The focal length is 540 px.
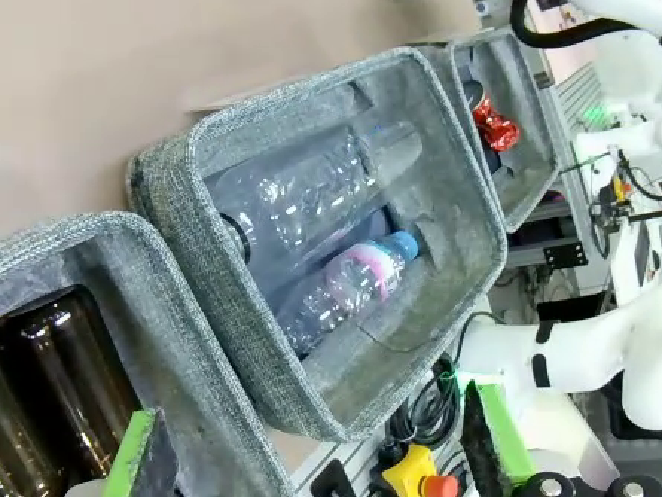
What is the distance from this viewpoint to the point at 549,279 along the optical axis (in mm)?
2783

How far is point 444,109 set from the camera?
0.480m

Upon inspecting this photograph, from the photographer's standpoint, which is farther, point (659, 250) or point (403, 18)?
point (659, 250)

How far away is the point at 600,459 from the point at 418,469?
0.724 metres

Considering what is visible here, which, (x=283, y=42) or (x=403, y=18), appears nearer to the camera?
(x=283, y=42)

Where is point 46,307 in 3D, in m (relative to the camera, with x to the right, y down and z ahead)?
(-0.145, 0.029, 0.248)

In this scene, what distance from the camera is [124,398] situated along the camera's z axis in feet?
0.897

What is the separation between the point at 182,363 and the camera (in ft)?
0.965

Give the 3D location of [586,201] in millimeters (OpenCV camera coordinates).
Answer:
(867, -163, 1688)

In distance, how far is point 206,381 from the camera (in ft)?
0.963

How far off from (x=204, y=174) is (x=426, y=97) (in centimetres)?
22.6

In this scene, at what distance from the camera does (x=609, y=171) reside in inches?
69.02

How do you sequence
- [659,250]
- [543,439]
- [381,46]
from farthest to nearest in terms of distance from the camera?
1. [659,250]
2. [543,439]
3. [381,46]

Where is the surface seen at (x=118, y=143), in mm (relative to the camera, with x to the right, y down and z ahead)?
(-142, -72, 340)

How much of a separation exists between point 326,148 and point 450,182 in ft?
0.412

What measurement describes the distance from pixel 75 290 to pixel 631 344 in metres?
0.700

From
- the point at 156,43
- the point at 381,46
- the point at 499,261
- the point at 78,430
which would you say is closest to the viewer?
the point at 78,430

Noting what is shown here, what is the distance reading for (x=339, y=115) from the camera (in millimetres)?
502

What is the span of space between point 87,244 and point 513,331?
718 mm

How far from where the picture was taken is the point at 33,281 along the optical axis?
27.9 cm

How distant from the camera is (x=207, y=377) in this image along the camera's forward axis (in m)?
0.292

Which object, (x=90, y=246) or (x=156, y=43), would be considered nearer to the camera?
(x=90, y=246)

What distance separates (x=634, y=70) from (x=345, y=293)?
8.235 feet
